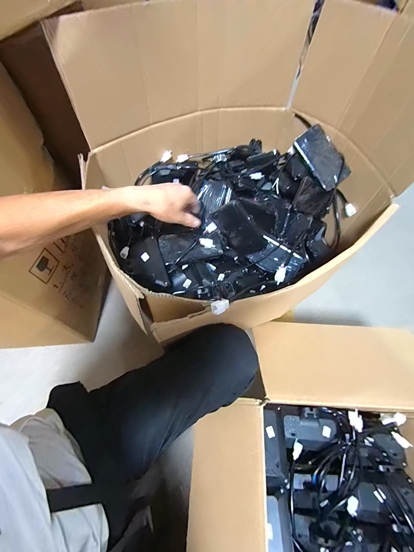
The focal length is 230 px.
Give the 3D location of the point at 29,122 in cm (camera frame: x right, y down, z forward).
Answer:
(-39.0, -33.9, 50.7)

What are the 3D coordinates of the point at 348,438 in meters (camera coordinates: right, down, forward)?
(0.334, 0.384, 0.543)

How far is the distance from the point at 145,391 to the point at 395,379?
46.8 cm

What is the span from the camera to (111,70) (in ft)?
1.643

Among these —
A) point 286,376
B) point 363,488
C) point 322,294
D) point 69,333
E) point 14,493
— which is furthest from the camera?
point 322,294

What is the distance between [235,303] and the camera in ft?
1.262

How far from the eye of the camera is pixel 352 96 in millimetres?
571

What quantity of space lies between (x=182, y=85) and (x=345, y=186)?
1.724 ft

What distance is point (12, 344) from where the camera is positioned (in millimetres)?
633

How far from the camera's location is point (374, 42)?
19.30 inches

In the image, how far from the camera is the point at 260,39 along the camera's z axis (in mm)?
552

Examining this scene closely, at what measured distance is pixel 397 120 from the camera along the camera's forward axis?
1.630 ft

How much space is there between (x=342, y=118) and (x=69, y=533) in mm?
975

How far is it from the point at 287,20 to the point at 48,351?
118.6 centimetres

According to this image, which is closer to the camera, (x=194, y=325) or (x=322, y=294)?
(x=194, y=325)

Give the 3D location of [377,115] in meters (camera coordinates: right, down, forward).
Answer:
(0.397, -0.374, 0.536)

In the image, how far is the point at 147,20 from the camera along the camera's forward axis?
462 mm

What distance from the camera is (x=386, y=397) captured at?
16.73 inches

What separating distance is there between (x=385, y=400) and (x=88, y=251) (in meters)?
0.844

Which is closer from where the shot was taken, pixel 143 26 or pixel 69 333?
pixel 143 26

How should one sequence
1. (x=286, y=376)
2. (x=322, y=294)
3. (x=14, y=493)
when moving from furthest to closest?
1. (x=322, y=294)
2. (x=286, y=376)
3. (x=14, y=493)

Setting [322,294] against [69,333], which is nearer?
[69,333]

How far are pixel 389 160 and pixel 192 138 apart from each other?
0.533 m
